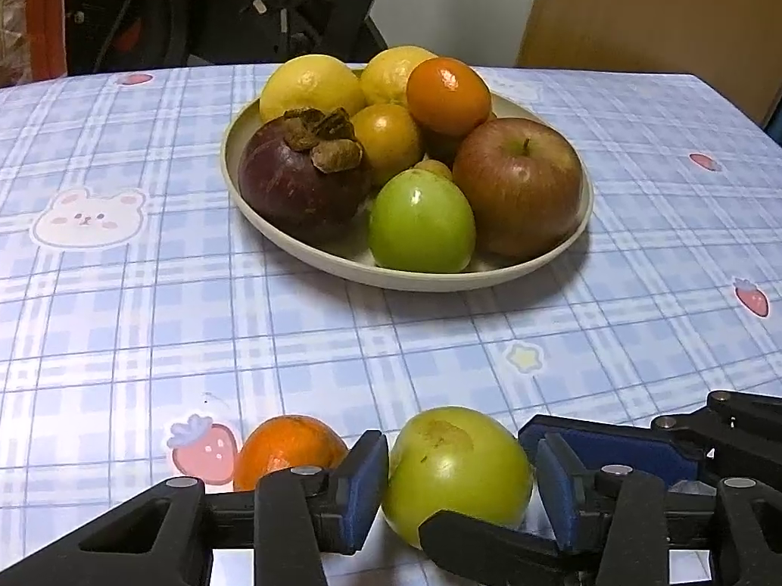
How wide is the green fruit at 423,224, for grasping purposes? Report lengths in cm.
4 cm
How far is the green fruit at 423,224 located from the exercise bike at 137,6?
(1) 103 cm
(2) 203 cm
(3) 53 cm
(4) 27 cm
1
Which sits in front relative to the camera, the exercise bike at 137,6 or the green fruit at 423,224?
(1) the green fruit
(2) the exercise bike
1
